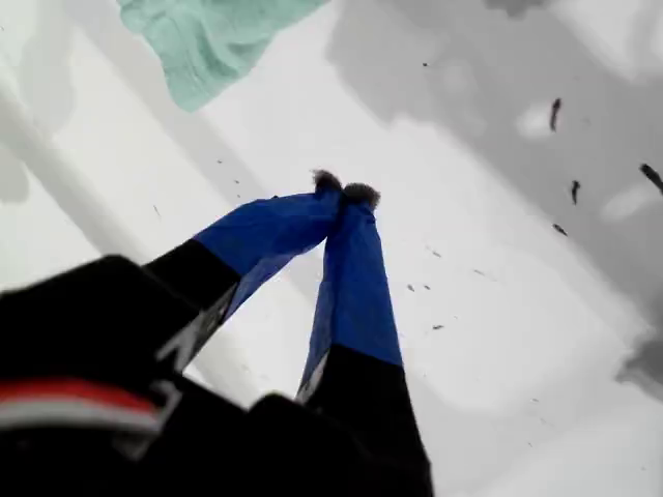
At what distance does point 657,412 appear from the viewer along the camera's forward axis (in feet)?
0.723

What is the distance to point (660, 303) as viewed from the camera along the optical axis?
194 mm

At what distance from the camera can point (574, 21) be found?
0.159 m

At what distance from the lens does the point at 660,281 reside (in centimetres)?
19.0

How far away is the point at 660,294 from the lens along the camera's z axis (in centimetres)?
19.2

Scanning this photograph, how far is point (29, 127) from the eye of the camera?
36.8 cm

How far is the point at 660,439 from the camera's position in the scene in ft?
0.743
